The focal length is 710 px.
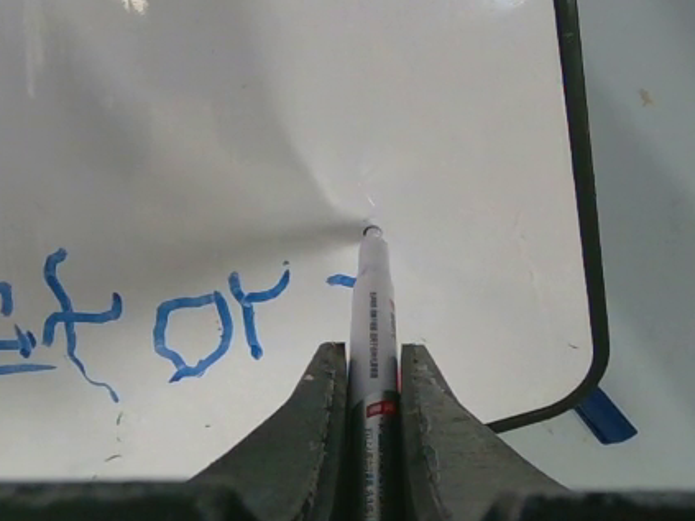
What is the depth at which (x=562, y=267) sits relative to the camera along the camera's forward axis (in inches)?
8.84

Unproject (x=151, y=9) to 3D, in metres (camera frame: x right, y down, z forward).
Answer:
(-0.048, -0.062, 0.178)

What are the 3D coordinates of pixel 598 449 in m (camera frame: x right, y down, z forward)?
(0.106, 0.080, 0.291)

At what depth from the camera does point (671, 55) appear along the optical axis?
0.335 meters

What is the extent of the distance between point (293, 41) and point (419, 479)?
13.4 cm

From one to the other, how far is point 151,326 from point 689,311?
8.95 inches

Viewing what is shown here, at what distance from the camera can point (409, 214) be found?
21.0 cm

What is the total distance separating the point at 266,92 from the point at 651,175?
209mm

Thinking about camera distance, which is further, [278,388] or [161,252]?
[278,388]

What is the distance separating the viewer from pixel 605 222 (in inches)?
12.46

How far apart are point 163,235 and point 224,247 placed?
1.7 cm

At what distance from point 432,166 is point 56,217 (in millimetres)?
106

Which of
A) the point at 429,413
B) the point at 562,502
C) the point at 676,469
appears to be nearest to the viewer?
the point at 562,502

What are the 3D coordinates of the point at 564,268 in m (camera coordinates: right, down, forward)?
(0.070, 0.003, 0.225)

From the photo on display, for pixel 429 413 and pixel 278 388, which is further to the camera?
pixel 278 388

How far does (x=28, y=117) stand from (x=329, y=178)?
0.261 ft

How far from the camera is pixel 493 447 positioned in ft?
0.288

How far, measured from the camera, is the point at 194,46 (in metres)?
0.182

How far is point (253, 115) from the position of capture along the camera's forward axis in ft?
0.630

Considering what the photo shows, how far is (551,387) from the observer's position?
9.81 inches

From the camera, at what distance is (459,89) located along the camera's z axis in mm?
193

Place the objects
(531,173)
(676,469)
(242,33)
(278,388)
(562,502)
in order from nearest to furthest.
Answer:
1. (562,502)
2. (242,33)
3. (531,173)
4. (278,388)
5. (676,469)

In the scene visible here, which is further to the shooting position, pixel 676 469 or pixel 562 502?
pixel 676 469
